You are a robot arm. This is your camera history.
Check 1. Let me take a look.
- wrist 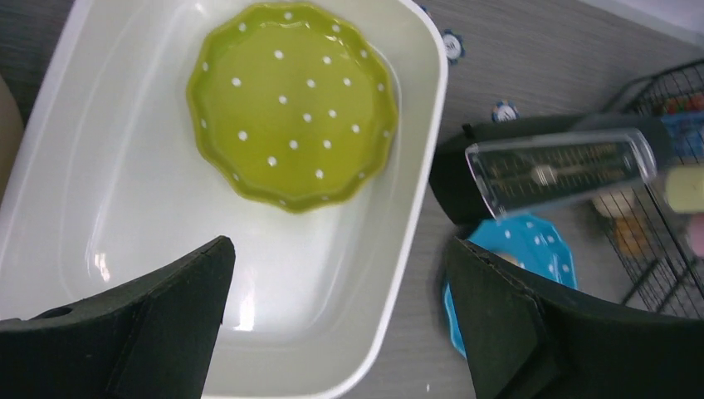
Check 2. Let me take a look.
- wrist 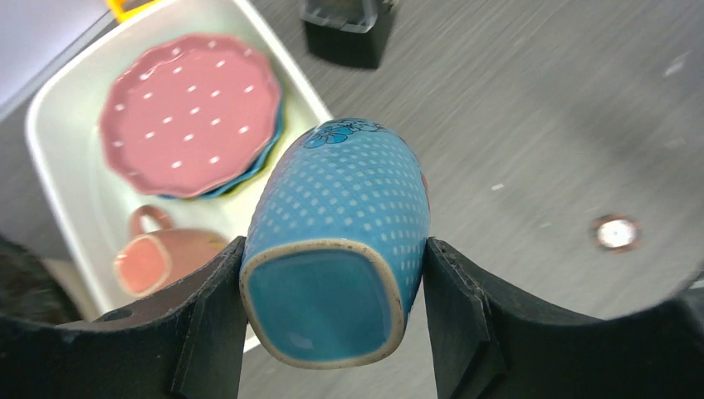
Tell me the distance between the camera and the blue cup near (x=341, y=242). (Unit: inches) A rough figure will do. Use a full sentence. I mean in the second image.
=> The z-distance from the camera to the blue cup near (x=341, y=242) is 4 inches.
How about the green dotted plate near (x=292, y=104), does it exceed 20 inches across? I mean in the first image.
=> Nope.
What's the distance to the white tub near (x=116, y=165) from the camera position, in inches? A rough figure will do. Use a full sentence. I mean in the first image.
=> The white tub near (x=116, y=165) appears at a camera distance of 12 inches.
